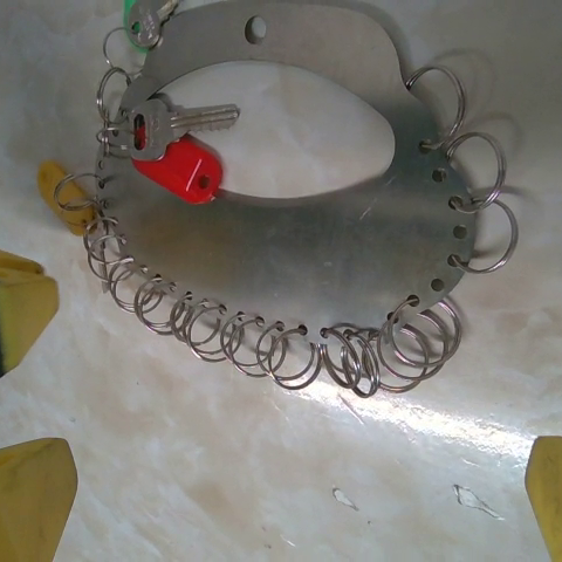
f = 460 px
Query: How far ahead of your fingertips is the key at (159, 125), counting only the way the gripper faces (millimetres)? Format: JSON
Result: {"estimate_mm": 131}
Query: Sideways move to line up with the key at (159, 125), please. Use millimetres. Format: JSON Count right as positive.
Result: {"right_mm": -58}
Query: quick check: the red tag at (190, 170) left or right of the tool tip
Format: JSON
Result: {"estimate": "left"}
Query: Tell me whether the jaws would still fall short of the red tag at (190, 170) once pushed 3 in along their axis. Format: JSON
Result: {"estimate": true}
